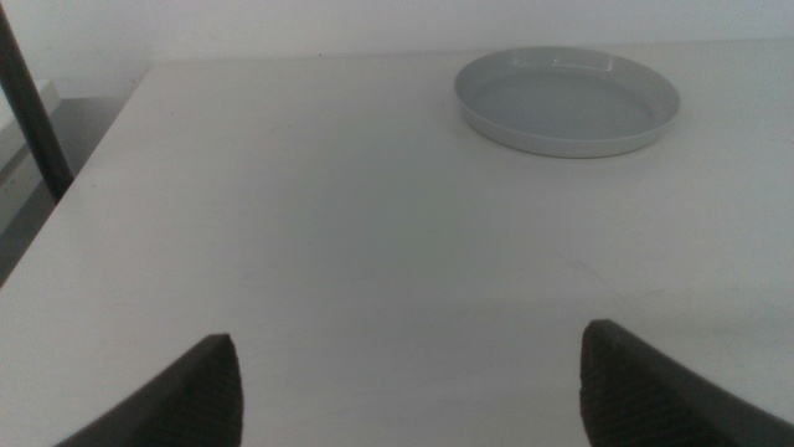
> From fingertips to the grey bowl located at column 567, row 101, what's the distance?
A: 844 mm
B: 431 mm
B
